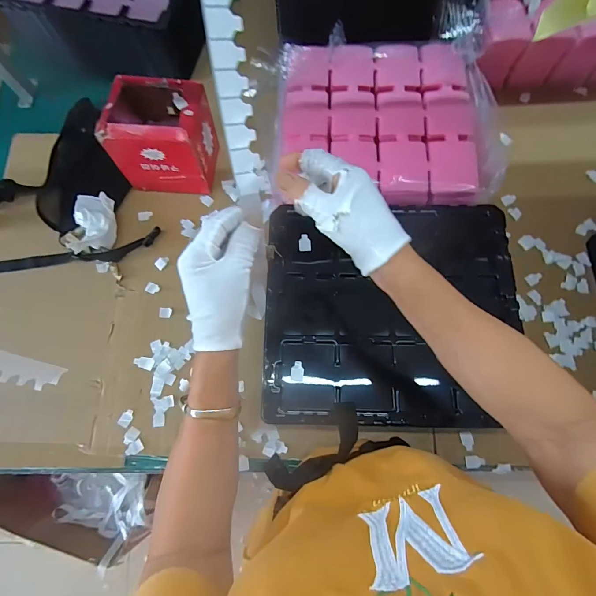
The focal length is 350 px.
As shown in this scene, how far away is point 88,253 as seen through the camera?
2.057 feet

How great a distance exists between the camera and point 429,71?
0.58 m

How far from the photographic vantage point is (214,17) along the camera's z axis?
257 millimetres

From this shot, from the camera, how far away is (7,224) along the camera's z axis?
0.68 meters

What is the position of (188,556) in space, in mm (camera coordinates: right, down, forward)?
(-95, 225, 302)

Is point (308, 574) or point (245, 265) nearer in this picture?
point (308, 574)

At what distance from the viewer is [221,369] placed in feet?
1.06

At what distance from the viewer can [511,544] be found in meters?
0.20

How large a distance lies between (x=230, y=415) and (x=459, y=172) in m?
0.49

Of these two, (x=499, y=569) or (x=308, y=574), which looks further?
(x=308, y=574)

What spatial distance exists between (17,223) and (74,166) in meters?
0.15

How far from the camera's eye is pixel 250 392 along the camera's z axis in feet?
1.90

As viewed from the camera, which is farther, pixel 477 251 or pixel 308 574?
pixel 477 251

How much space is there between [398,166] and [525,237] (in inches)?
10.88

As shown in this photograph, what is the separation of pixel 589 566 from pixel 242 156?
1.162 ft

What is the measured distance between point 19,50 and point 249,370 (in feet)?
2.62

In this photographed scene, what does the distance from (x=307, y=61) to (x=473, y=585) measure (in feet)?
2.27

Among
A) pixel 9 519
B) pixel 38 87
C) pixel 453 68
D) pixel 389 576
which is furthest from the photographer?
pixel 9 519

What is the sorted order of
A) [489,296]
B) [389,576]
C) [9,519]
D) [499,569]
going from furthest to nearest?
[9,519] → [489,296] → [389,576] → [499,569]

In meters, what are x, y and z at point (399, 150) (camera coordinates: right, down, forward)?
(0.164, -0.239, 0.561)

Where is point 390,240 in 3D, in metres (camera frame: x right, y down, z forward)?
(0.075, -0.047, 0.282)

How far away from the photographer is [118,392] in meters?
0.58

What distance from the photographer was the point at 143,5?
2.118 ft
